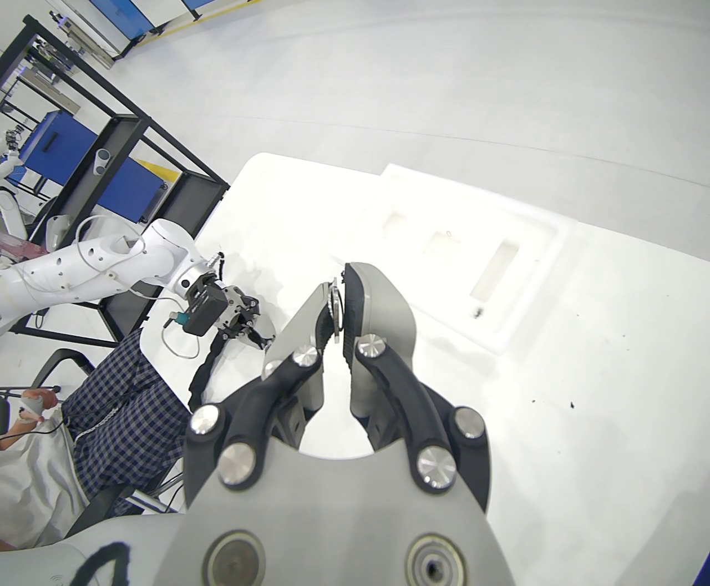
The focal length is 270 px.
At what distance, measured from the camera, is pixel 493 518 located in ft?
0.964

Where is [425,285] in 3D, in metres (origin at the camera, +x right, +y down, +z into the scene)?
(0.116, 0.004, 0.388)

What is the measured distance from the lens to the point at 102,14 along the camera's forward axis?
3746 mm

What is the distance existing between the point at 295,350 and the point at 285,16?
3.446 meters

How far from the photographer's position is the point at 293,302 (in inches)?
20.05

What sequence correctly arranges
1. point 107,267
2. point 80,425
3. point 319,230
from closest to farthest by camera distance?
point 107,267, point 319,230, point 80,425

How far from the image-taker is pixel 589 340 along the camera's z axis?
31.4 centimetres

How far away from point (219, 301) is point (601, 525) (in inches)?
21.03

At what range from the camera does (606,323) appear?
0.312 metres

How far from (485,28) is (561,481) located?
201.7 cm

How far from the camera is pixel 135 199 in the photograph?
1864mm

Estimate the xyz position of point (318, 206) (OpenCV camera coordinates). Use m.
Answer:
(-0.058, -0.162, 0.564)

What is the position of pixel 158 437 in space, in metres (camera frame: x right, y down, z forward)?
(-0.467, 0.386, 0.638)

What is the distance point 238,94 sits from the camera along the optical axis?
2.107 metres

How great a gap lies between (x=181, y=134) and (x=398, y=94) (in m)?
1.971

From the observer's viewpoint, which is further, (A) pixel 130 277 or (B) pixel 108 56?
(B) pixel 108 56

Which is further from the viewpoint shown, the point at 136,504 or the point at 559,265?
the point at 136,504

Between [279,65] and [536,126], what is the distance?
1.963 metres

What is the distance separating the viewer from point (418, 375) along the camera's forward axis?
382mm

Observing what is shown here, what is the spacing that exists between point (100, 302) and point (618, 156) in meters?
2.219

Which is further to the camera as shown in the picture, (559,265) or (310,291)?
(310,291)

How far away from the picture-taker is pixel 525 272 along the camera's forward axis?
33.9 centimetres

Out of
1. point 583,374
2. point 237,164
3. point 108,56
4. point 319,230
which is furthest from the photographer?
point 108,56
